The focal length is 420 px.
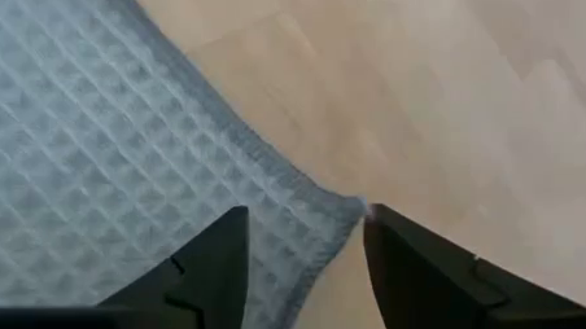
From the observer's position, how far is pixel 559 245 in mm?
199

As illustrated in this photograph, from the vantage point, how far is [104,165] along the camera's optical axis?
0.111 meters

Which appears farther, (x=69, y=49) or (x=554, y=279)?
(x=554, y=279)

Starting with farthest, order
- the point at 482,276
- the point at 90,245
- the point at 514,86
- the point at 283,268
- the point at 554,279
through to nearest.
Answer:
the point at 514,86
the point at 554,279
the point at 283,268
the point at 90,245
the point at 482,276

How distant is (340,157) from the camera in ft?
0.496

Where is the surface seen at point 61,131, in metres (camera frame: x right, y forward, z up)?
(-0.062, 0.108, 0.009)

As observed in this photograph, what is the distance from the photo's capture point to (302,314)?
12.9cm

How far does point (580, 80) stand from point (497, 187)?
0.375 ft

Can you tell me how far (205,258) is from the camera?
0.074 metres

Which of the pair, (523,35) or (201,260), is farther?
(523,35)

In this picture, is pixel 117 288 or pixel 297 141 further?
pixel 297 141

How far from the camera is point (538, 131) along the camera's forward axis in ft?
0.708

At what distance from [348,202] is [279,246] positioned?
0.031m

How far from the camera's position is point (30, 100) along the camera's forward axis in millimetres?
106

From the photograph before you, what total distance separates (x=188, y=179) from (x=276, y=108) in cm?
4.1

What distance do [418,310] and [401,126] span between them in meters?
0.102

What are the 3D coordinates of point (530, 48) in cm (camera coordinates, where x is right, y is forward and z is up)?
(12.9, 23.4, 6.3)

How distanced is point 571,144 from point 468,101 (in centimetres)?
7.5

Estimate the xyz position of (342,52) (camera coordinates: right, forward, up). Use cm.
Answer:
(1.9, 16.5, 4.4)

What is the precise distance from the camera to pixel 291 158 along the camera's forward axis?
14.1 cm

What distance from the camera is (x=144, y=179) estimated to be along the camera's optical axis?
116mm

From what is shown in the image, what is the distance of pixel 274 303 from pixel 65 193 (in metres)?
0.066

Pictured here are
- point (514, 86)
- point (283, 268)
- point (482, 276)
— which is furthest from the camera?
point (514, 86)
